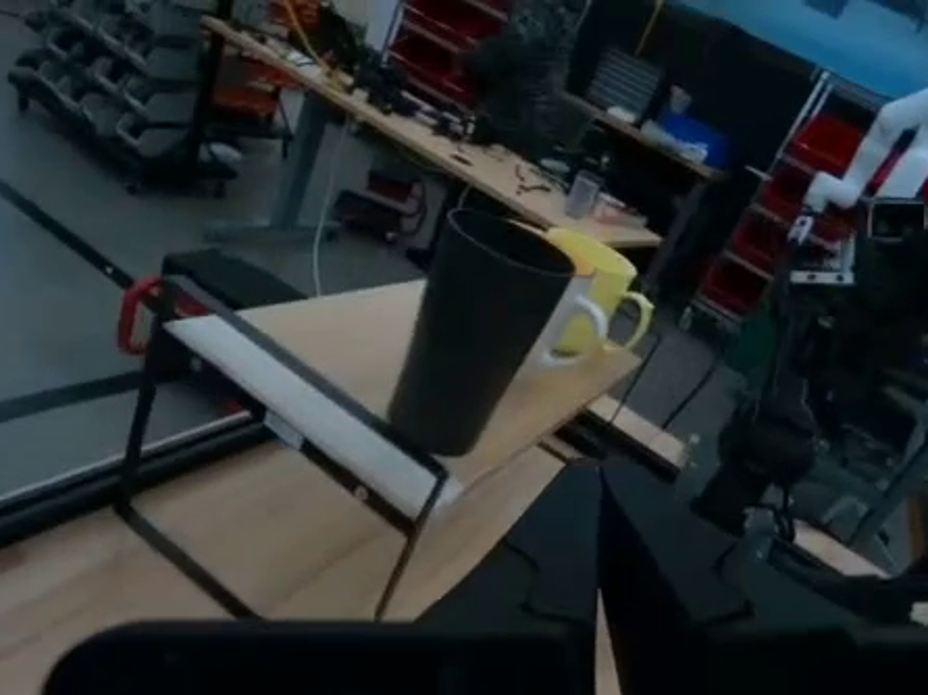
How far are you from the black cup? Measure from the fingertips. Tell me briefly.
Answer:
From the end effector fingertips to the black cup it is 25.8 cm.
